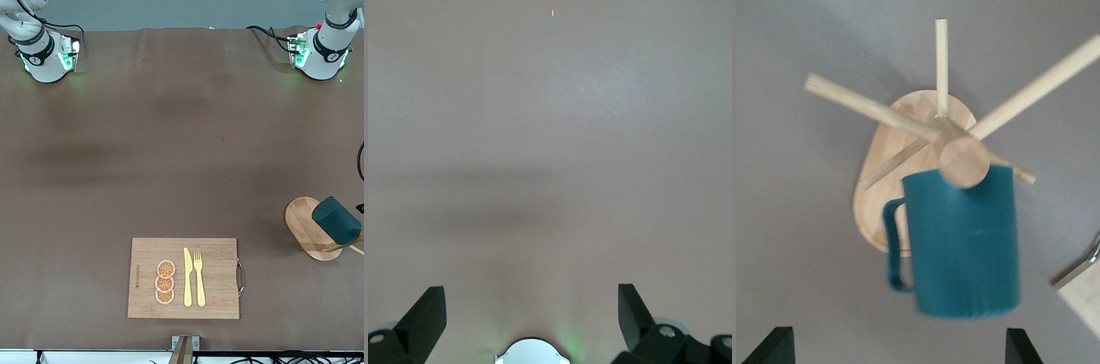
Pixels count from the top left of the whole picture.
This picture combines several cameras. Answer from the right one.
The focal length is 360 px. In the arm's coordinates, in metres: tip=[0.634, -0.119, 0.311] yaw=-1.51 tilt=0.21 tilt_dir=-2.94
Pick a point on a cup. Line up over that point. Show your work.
Cup: pixel (961, 242)
Going straight down, the gripper lands at: (904, 240)
Gap right in the image: about 0.037 m
Gap up in the image: about 0.026 m
Image right, in the arm's axes = (cos(yaw), sin(yaw)) = (cos(-1.51), sin(-1.51)) = (0.061, -0.998)
Image up, in the arm's axes = (-sin(yaw), cos(yaw)) = (0.998, 0.061)
Move = gap right * image right + gap up * image up = 0.037 * (0.061, -0.998) + 0.026 * (0.998, 0.061) = (0.028, -0.035) m
Goal = tip + move = (0.634, -0.119) + (0.028, -0.035) = (0.662, -0.154) m
Length of the move = sqrt(0.028^2 + (-0.035)^2) = 0.045 m
Lined up before the move (within 0.02 m)? 0.045 >= 0.02, so no
